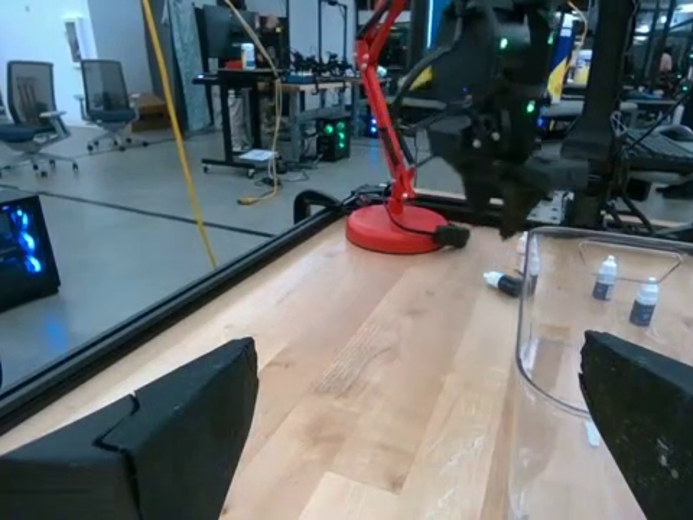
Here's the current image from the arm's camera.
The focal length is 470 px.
distance from camera to the point at 123,87?
Options: 10.90 m | 5.27 m | 22.54 m | 46.63 m
5.27 m
What's the distance from my viewpoint to the point at 129,51?
Options: 5.39 m | 9.17 m | 26.49 m | 15.58 m
5.39 m
From this vantage point, how far off is the point at 529,188?
Options: 0.06 m | 0.12 m | 0.44 m | 0.23 m
0.44 m
What depth does the camera see the point at 143,152 at?
Options: 3.15 m | 1.92 m | 5.16 m
5.16 m
I'm trying to figure out if the point at 100,38 or the point at 520,165 is closer to the camera. Which?
Options: the point at 520,165 | the point at 100,38
the point at 520,165
Would the point at 35,171 be more than 3 m from the camera in this shot?
Options: Yes | No
Yes
